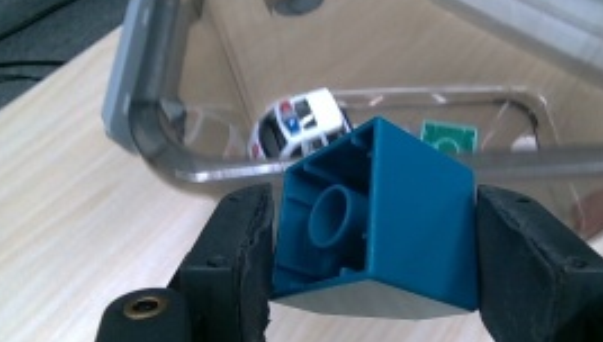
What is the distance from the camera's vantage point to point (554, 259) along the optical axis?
0.228 ft

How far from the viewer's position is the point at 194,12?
0.780 feet

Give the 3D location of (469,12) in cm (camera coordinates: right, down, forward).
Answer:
(12.7, -11.9, 36.8)

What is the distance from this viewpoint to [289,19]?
1.275 feet

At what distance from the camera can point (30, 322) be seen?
0.275 meters

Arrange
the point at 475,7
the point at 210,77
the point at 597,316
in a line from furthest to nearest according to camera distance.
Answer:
the point at 475,7 > the point at 210,77 > the point at 597,316

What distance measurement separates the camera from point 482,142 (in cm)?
31.1

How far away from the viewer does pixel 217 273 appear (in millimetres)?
72

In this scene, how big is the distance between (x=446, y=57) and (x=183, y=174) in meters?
0.253

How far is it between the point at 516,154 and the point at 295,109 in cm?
15.1

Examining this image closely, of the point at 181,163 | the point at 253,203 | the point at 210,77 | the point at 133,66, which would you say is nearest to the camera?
the point at 253,203

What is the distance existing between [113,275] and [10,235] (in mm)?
76

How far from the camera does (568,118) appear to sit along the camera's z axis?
1.036ft

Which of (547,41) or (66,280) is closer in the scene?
(66,280)

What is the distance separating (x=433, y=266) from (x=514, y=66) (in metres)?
0.300

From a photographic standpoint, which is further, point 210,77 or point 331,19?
point 331,19

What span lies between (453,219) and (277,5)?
1.107 ft

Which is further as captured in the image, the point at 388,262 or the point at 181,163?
the point at 181,163

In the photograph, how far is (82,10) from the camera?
4.642 feet

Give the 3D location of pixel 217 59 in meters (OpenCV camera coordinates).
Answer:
(-0.044, -0.058, 0.265)

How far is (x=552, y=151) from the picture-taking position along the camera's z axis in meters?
0.154

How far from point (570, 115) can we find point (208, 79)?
23.5cm

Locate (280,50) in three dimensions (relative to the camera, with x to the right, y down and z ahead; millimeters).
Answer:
(-15, -89, 370)
